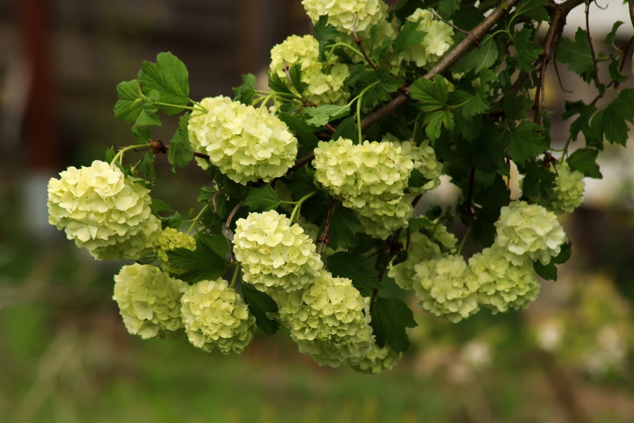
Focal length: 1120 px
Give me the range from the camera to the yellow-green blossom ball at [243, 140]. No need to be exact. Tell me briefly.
69 cm from the camera.

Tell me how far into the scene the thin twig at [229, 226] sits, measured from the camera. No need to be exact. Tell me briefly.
Roughly 72 cm from the viewpoint.

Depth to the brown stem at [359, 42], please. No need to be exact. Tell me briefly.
About 75 cm from the camera.

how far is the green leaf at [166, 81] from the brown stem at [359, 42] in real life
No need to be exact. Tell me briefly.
Looks like 13 cm.

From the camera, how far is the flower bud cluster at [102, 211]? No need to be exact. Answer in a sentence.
It's 70 cm away.

